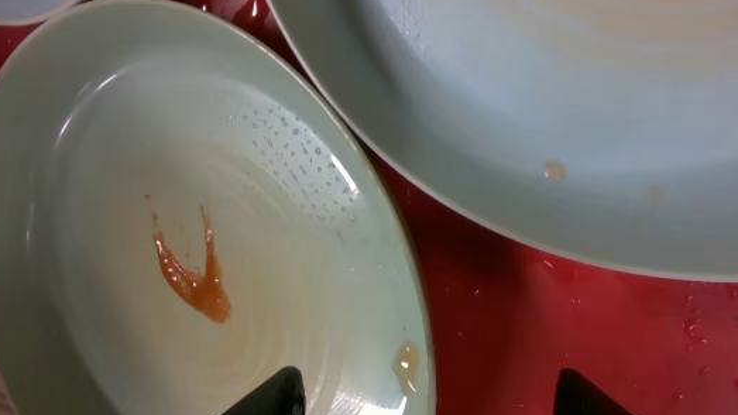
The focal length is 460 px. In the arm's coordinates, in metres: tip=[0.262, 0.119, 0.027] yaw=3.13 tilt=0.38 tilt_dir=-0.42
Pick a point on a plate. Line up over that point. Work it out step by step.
Plate: at (177, 168)
Going straight down, the gripper lands at: (473, 313)
Error right in the image ≈ -0.094 m
Error up in the image ≈ 0.035 m
Image right, in the arm's axes = (cos(yaw), sin(yaw)) = (cos(3.13), sin(3.13)) = (-1.000, 0.012)
Image up, in the arm's axes = (-sin(yaw), cos(yaw)) = (-0.012, -1.000)
Move = error right · image right + error up · image up = -0.094 · (-1.000, 0.012) + 0.035 · (-0.012, -1.000) = (0.094, -0.036) m
Goal = tip + move = (0.262, 0.119) + (0.094, -0.036) = (0.356, 0.083) m
Length of the move = √(0.094² + (-0.036)²) = 0.101 m
Lined up before the move (within 0.02 m)? 0.101 ≥ 0.02, so no
